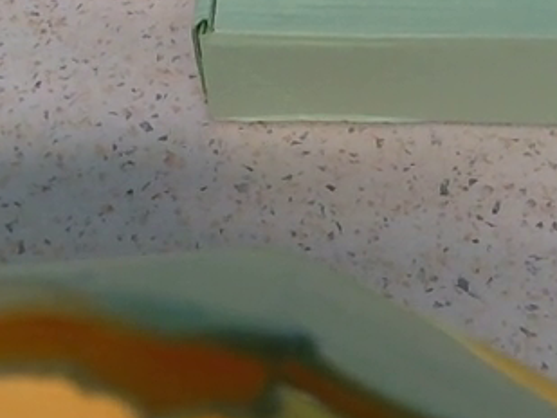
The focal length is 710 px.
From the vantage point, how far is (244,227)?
0.215 meters

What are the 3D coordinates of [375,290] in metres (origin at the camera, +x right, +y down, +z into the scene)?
(0.028, 0.023, 0.205)

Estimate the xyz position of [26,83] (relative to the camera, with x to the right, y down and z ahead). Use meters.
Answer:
(-0.089, -0.044, 0.243)

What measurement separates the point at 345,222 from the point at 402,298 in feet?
0.094

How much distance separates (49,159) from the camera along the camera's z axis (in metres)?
0.228

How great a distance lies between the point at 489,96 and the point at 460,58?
2.1cm

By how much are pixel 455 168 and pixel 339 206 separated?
1.53 inches

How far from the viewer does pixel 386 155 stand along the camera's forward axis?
227 mm

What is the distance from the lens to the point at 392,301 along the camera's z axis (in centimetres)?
20.2

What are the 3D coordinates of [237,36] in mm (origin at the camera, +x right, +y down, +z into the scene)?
(-12, -49, 200)

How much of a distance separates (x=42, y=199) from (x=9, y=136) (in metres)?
0.029

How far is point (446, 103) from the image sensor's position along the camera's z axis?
0.222 meters

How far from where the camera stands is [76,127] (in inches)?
9.21

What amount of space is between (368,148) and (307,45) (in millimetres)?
44

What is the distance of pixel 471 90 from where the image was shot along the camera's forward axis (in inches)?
8.51

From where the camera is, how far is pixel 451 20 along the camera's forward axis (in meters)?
0.199

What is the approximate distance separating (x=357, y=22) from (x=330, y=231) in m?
0.062

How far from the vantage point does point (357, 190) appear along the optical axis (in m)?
0.221
